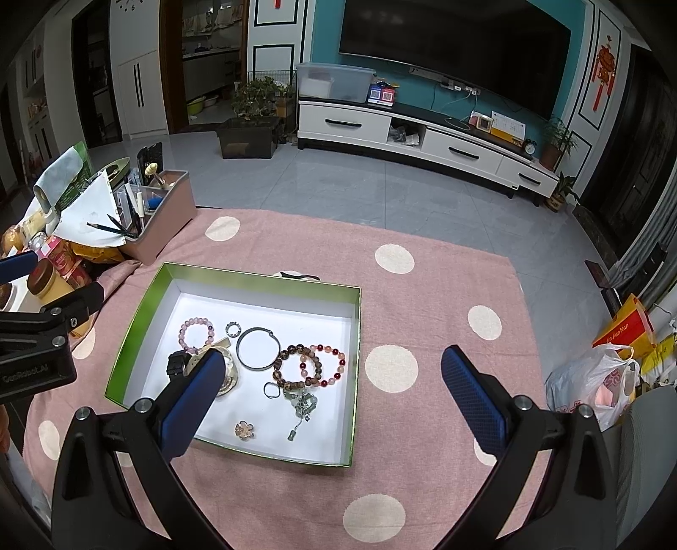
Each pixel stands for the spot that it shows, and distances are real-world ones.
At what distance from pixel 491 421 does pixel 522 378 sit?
38.5 cm

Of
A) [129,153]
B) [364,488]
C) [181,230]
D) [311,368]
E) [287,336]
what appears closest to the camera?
[364,488]

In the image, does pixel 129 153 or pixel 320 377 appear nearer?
pixel 320 377

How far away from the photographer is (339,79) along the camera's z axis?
129.2cm

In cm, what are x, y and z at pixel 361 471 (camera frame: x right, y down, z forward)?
(3.0, 22.8, 23.7)

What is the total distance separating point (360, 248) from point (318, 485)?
384 millimetres

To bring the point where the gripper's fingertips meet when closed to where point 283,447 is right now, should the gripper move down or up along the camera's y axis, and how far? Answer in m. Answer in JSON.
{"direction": "down", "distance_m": 0.162}

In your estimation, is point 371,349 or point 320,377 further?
point 371,349

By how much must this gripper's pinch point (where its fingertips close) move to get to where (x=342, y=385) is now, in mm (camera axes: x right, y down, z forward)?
(8, 102, 176)

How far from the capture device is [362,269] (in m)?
0.437

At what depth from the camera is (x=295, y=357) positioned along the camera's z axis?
1.063 ft

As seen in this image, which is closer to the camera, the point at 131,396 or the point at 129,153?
the point at 131,396

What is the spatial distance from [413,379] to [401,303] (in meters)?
0.123

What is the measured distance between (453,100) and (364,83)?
0.729m

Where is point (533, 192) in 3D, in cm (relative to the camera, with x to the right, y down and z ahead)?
(170.7, -70.5, 167.8)

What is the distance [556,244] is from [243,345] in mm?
2089

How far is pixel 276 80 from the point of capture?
5.027 ft

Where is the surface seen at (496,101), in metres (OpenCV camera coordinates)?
(1.216, -1.307, 1.353)

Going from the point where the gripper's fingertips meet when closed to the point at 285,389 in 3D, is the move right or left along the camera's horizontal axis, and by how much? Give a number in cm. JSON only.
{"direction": "left", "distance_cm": 6.0}

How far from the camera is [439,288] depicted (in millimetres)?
425

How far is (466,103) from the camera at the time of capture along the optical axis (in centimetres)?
145.2

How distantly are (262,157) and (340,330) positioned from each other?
1.582 meters

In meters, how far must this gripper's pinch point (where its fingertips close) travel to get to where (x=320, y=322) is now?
0.235

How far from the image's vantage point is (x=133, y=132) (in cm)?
189.4

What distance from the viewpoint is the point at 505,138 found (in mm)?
1499

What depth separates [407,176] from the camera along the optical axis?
1604 millimetres

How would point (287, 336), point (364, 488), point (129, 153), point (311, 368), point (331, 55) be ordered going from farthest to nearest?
point (129, 153)
point (331, 55)
point (287, 336)
point (311, 368)
point (364, 488)
